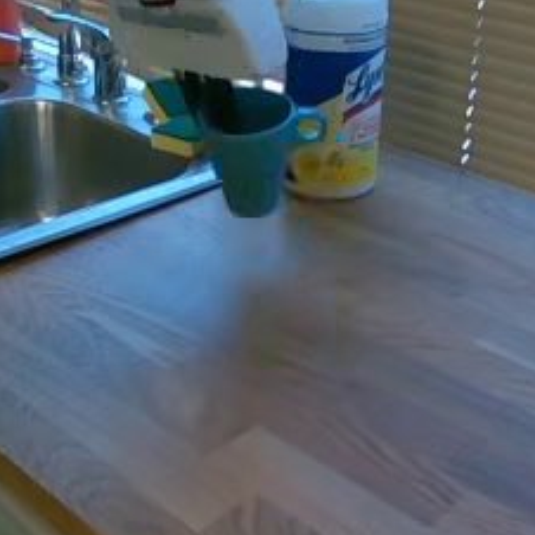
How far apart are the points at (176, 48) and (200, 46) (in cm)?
3.5
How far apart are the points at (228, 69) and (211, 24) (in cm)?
3.7
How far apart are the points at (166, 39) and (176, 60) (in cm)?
1.9
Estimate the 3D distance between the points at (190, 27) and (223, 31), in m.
0.042
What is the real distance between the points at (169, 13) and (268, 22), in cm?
9.9
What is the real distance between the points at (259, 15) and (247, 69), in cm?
4.2
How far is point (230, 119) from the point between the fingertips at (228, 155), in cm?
4.1
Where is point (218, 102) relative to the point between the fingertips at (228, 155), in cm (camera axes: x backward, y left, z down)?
5.2, 0.6, -3.5
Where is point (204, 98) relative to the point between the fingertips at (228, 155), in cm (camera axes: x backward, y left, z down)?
4.8, 1.9, -4.0
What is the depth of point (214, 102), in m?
0.809
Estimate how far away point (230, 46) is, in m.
0.732
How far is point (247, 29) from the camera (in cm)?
70.8
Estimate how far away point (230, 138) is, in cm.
84.2
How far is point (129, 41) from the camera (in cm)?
83.5
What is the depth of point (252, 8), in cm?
70.7
